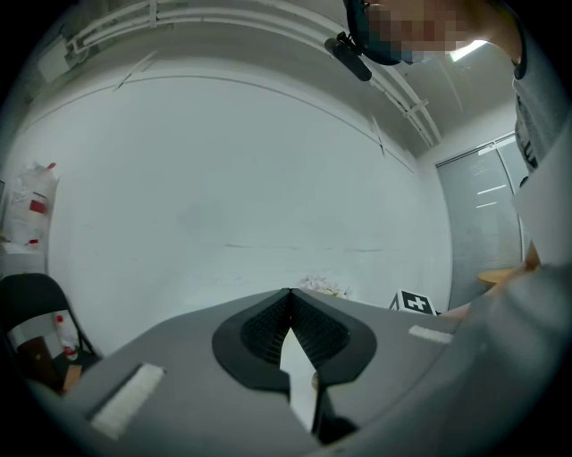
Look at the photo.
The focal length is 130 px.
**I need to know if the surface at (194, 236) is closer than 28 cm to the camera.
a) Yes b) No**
b

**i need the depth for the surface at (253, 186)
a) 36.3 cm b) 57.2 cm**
b

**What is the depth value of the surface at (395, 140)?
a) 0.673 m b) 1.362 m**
b

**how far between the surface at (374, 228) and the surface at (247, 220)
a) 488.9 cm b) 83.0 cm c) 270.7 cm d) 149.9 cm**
b

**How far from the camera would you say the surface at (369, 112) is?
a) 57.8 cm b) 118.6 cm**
b

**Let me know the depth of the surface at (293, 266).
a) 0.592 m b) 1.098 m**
a

